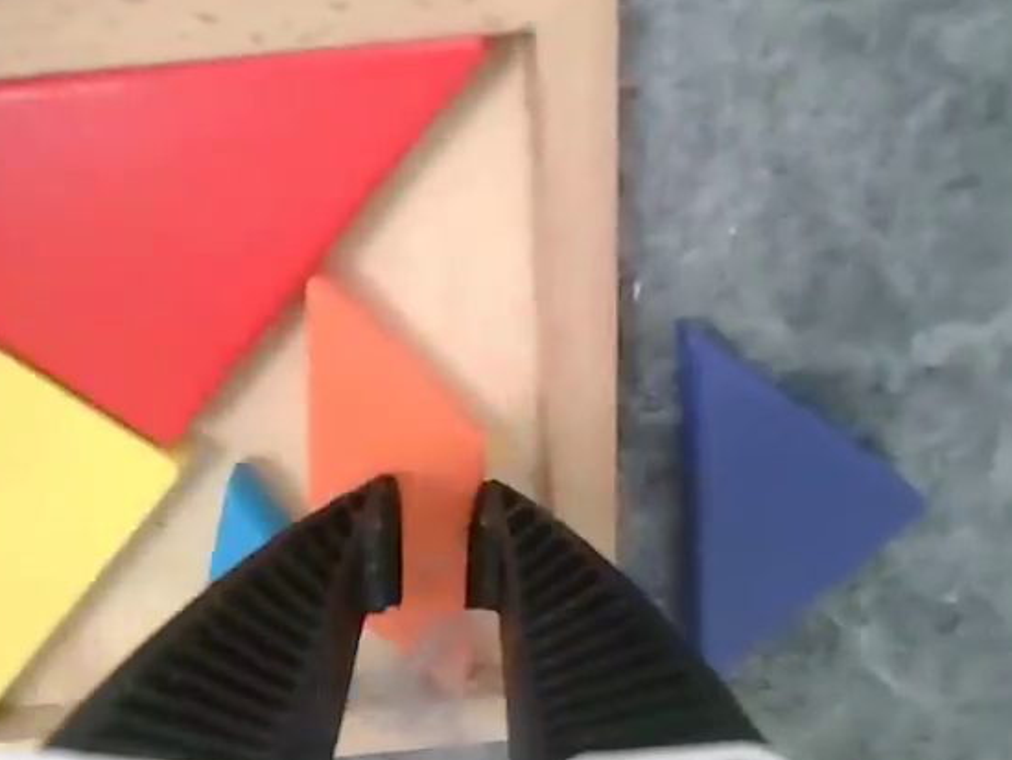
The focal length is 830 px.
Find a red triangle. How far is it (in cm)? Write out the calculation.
Position in the image: (118, 222)
Opposite edges: (163, 68), (196, 411)
Apparent size = √((196 − 163)² + (411 − 68)²) = 345 px
Real size ≈ 4.9 cm
Distance = focal length × real size / apparent size = 830 × 4.9 / 345 = 11.8 cm
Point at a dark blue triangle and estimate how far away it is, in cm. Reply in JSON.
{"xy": [789, 504], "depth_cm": 13.4}
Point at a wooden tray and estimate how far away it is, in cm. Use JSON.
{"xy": [482, 249], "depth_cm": 12.4}
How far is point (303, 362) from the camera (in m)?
0.13
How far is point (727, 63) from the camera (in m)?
0.11
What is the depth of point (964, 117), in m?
0.11
